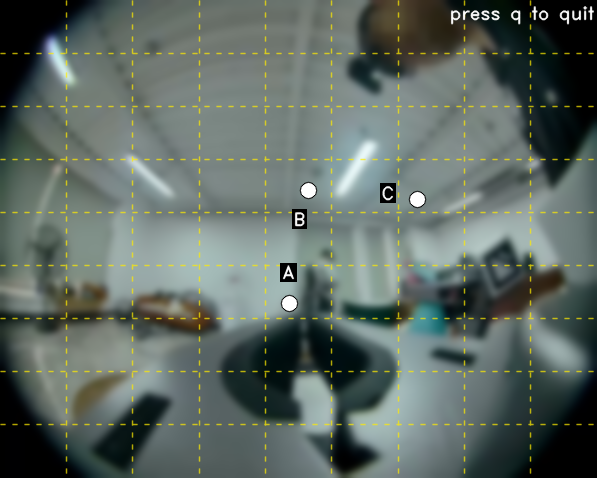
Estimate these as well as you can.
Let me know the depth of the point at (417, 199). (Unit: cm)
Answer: 275
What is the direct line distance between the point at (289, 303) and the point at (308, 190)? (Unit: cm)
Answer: 223
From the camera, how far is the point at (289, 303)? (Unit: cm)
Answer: 243
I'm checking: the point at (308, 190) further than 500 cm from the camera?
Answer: nope
